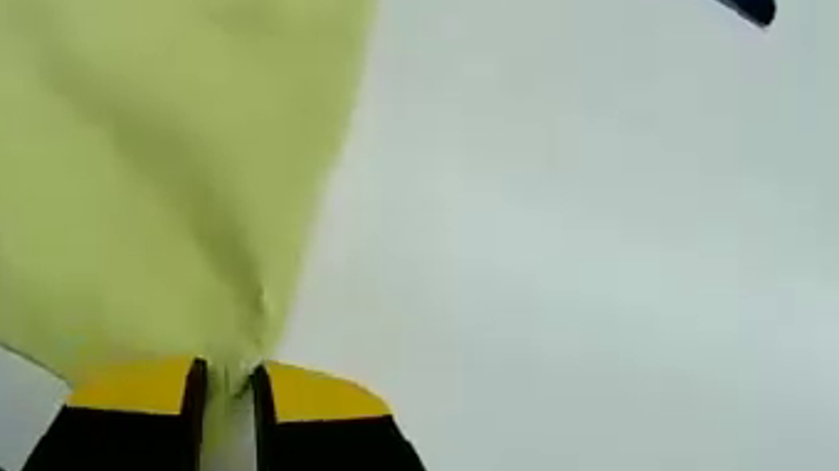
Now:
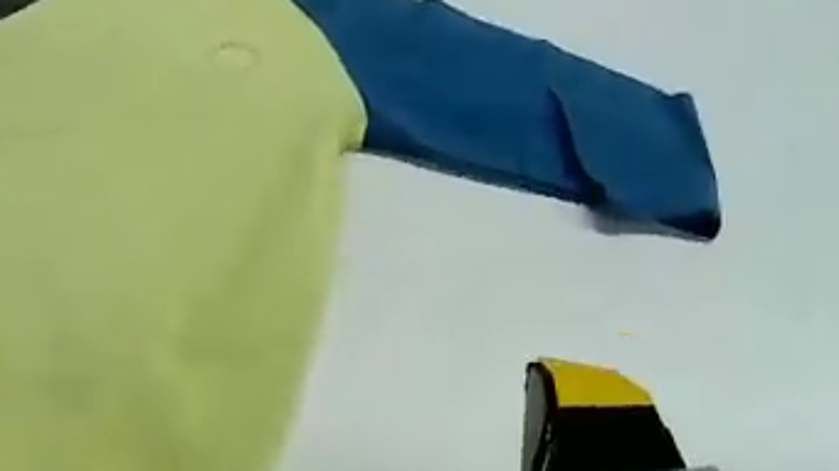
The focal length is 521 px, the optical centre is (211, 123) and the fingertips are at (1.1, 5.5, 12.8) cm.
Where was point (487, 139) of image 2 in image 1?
out of view
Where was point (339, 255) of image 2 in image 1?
out of view
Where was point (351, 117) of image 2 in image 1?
out of view
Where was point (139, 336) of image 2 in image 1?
[163, 12]
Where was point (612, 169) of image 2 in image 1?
out of view
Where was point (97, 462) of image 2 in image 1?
[103, 177]
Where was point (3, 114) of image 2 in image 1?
out of view
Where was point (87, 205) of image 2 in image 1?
out of view
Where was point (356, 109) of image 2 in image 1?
out of view
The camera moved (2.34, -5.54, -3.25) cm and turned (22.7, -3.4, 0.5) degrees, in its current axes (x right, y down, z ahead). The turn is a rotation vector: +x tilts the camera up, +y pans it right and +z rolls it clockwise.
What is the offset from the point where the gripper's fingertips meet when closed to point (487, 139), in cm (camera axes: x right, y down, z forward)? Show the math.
Same point in image 1: out of view, so can't triangulate
Estimated depth ≈ 23.6 cm
Right of the camera ≈ 13.8 cm
Down from the camera ≈ 0.8 cm
From the fingertips = (right, down, depth) - fingertips = (13.8, 0.8, 23.6) - (1.1, 5.5, 12.8) = (12.7, -4.7, 10.8) cm
If I closed now, would that point be between the fingertips? no
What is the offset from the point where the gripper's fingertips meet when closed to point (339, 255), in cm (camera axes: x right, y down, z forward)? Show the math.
Same point in image 1: out of view, so can't triangulate
Estimated depth ≈ 21.0 cm
Right of the camera ≈ 5.4 cm
Down from the camera ≈ 5.5 cm
From the fingertips = (right, down, depth) - fingertips = (5.4, 5.5, 21.0) - (1.1, 5.5, 12.8) = (4.3, 0.0, 8.2) cm
If I closed now, would that point be between the fingertips? no
